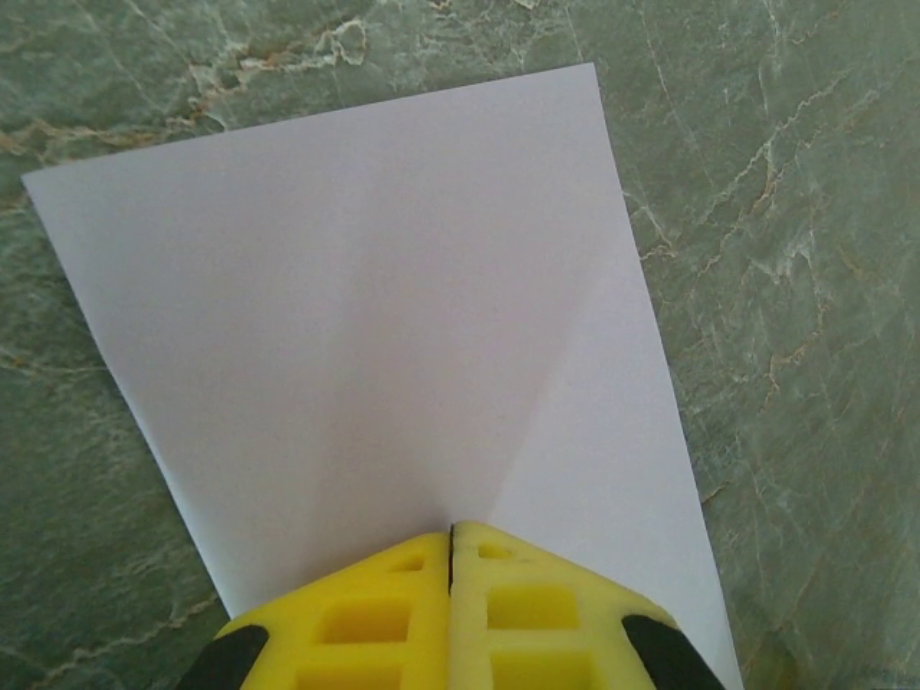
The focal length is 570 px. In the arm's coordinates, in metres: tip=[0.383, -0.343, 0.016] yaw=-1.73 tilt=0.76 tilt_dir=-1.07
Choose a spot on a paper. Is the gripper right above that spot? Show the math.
Paper: pixel (374, 302)
Going straight down, the gripper lands at: (455, 553)
Gap right in the picture: about -0.015 m
Gap up in the picture: about 0.041 m
Picture right, in the arm's axes = (cos(yaw), sin(yaw)) = (cos(-1.73), sin(-1.73)) = (-0.159, -0.987)
Picture up, in the arm's axes = (-sin(yaw), cos(yaw)) = (0.987, -0.159)
Move = gap right * picture right + gap up * picture up = -0.015 * (-0.159, -0.987) + 0.041 * (0.987, -0.159) = (0.043, 0.008) m
Target = tip + move = (0.383, -0.343) + (0.043, 0.008) = (0.426, -0.335) m
Distance to move = sqrt(0.043^2 + 0.008^2) = 0.044 m
Lined up (within 0.02 m)? 0.044 >= 0.02, so no
